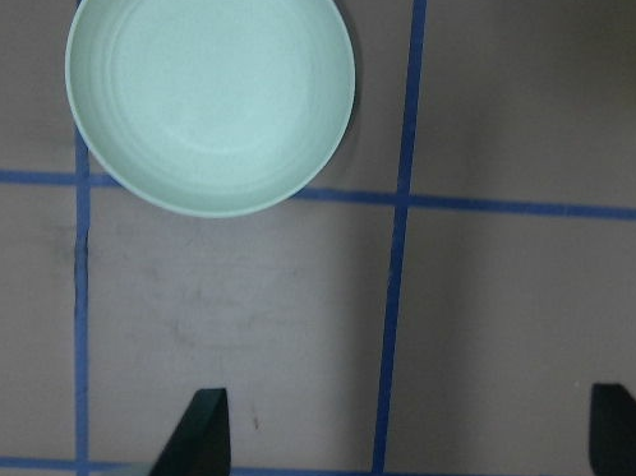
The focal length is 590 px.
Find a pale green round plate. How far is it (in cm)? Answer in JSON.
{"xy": [210, 52], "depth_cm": 43.4}
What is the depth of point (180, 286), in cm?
46.2
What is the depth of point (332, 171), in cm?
45.5
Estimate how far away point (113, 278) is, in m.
0.459
